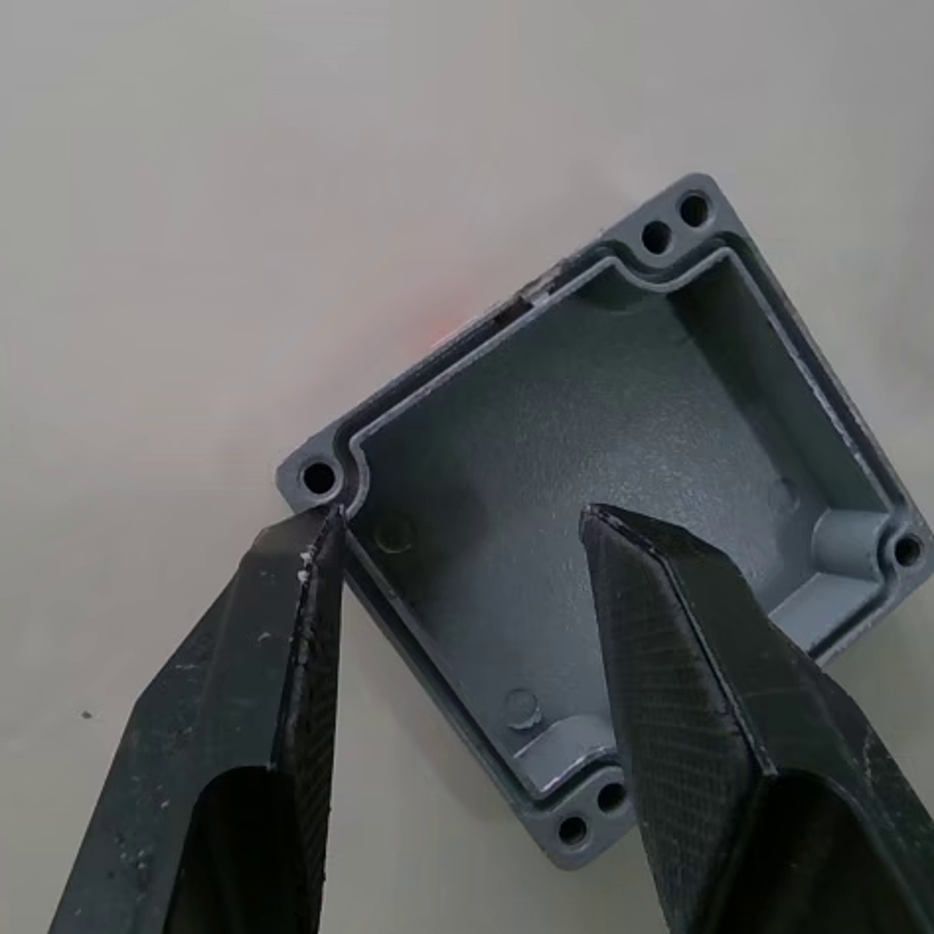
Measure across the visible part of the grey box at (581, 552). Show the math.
Actual span ≈ 7.7 cm
Edge pixels: (416, 673), (829, 372)
Span in pixels = √((829 - 416)² + (673 - 372)²) = 511 px
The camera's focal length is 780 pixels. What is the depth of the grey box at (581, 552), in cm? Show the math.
Distance = focal length × actual span / span in pixels = 780 × 7.7 / 511 = 11.8 cm
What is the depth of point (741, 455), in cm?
12.8
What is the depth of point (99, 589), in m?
0.115
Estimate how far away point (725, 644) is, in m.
0.065
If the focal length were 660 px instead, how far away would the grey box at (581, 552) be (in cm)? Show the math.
Distance = focal length × actual span / span in pixels = 660 × 7.7 / 511 = 9.9 cm
